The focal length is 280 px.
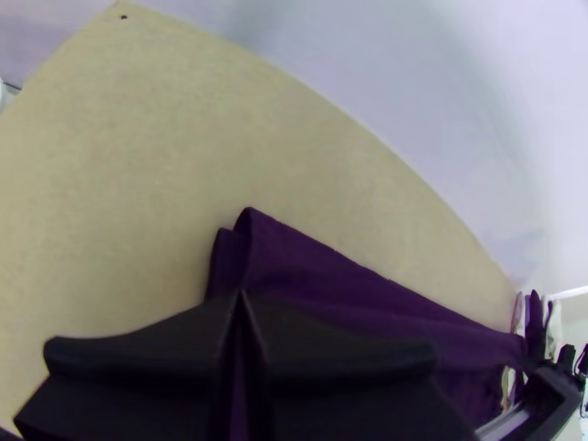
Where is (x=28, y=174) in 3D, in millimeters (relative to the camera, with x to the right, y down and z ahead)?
(-160, -31, 113)

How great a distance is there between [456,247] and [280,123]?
1.002ft

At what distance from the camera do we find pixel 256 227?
18.6cm

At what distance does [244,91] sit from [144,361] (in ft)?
0.742

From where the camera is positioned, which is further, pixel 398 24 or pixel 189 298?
pixel 398 24

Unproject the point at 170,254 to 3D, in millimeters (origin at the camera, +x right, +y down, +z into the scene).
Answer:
(-73, 20, 155)

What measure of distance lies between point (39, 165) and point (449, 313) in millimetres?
437

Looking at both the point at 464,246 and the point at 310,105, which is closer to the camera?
the point at 310,105

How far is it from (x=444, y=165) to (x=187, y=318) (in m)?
0.469

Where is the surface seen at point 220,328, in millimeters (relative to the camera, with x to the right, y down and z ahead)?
(-17, 26, 62)

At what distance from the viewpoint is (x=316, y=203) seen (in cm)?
22.7

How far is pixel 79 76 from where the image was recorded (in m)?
0.143

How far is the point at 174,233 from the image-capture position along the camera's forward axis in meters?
0.160

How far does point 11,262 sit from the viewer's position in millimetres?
98

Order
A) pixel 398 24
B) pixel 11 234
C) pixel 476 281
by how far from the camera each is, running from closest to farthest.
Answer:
pixel 11 234 → pixel 398 24 → pixel 476 281

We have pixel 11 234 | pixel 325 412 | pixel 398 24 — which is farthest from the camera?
pixel 398 24

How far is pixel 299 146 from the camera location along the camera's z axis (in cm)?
23.3

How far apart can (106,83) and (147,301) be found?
159mm

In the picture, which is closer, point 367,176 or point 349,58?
point 367,176

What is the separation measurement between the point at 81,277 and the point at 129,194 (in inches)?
2.31

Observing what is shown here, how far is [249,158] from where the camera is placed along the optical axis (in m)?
0.203

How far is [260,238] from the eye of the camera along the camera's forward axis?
185 millimetres

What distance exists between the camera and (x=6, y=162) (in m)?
0.105
